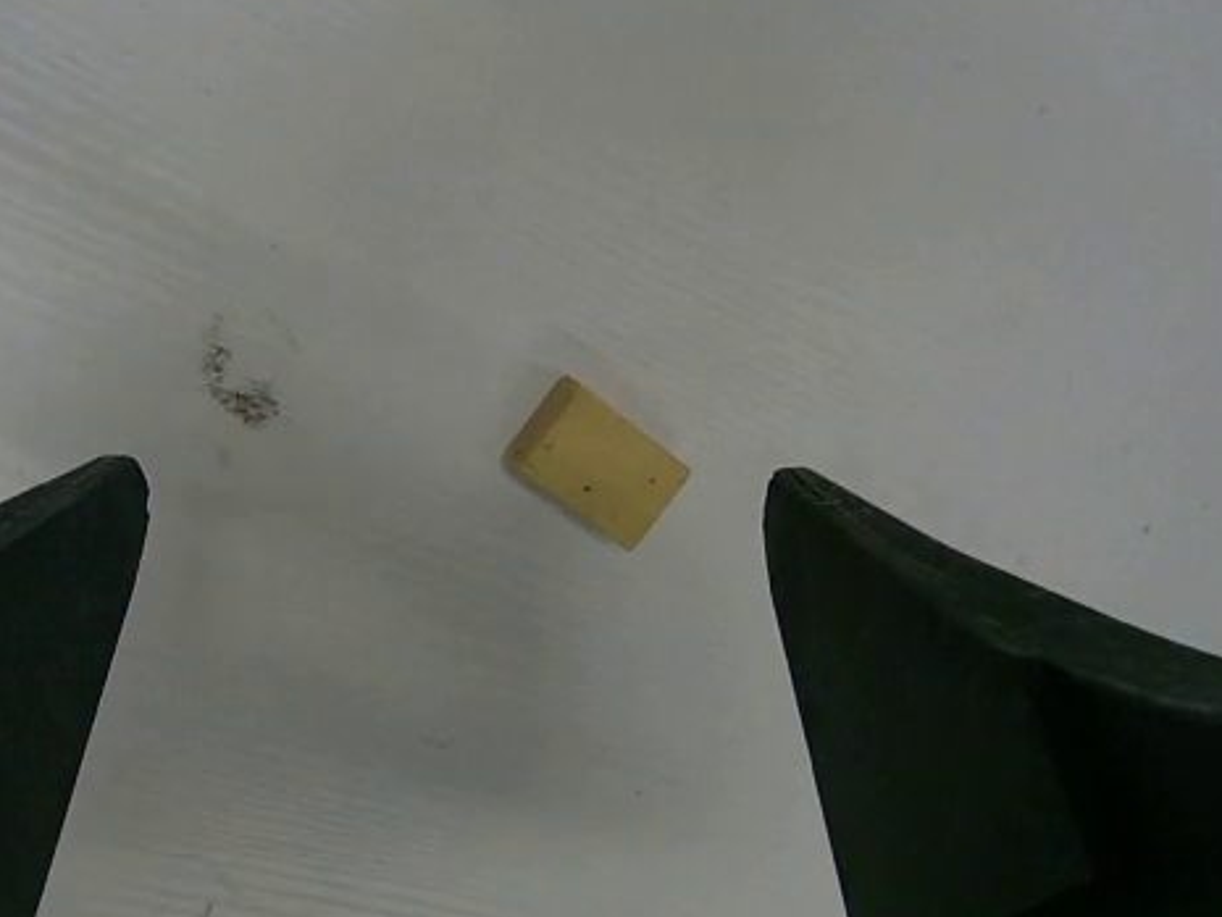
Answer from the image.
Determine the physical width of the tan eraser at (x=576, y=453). Around 21 mm.
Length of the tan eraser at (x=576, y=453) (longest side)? Around 34 mm.
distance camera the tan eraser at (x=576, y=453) Around 207 mm.
